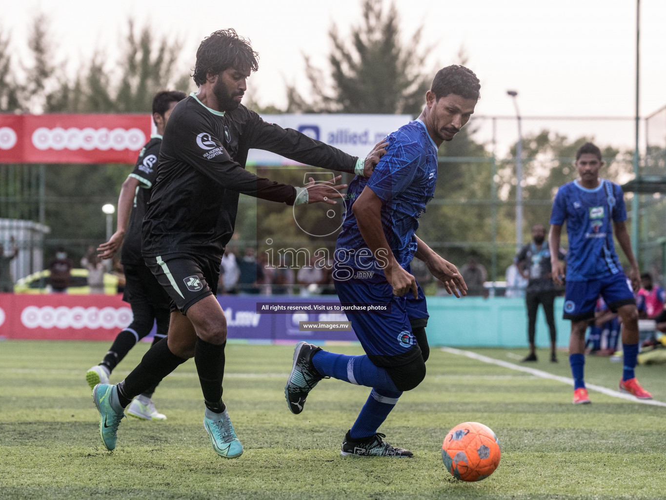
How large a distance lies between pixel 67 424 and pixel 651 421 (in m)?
4.06

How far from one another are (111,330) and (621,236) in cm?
1263

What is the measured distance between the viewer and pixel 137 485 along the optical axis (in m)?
3.53

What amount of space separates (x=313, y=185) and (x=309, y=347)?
980 millimetres

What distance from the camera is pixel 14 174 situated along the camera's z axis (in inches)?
1041

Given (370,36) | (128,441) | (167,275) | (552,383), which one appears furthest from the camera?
(370,36)

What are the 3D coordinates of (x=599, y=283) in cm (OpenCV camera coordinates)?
(229, 29, 691)

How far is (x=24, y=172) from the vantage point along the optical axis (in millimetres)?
17969

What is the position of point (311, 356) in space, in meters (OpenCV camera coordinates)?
(-0.12, 0.58, 4.40)

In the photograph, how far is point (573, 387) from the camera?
8.52 metres

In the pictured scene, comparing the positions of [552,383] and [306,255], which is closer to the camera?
[552,383]

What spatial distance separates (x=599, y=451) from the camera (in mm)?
4486

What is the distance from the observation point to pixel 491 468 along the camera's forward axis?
3622 millimetres

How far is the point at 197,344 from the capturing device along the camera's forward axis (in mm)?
3981

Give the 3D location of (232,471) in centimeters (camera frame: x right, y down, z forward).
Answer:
(-49, 107, 388)

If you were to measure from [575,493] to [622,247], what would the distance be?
397 cm

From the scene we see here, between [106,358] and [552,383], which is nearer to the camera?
[106,358]

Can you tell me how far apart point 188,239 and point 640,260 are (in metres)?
16.6

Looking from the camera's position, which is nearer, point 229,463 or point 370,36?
point 229,463

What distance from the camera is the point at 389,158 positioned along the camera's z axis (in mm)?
3857

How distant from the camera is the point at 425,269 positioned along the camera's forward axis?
1856 cm

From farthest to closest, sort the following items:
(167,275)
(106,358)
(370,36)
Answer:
(370,36) → (106,358) → (167,275)

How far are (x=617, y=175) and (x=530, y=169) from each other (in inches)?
397
